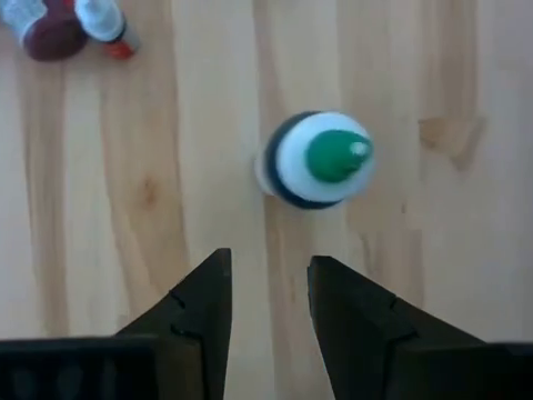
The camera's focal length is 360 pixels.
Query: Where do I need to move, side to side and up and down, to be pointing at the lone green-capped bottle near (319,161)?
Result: 1cm right and 3cm up, roughly.
